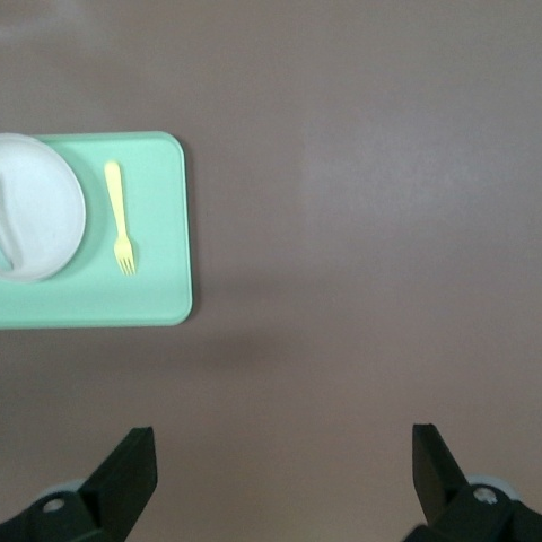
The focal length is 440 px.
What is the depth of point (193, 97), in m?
0.588
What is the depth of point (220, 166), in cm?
59.9
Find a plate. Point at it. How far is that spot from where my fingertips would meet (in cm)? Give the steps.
Where the fingertips would meet: at (284, 431), depth ≈ 16.4 cm
Plate: at (45, 208), depth ≈ 60.6 cm
Ahead = object depth - fingertip depth = 60.6 - 16.4 = 44.2 cm
Right of the fingertips ≈ -36.3 cm
Down from the fingertips ≈ -15.0 cm
Distance = √(ahead² + right² + down²) = √(44.2² + (-36.3)² + (-15.0)²) = 59.1 cm
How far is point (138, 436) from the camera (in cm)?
14.0
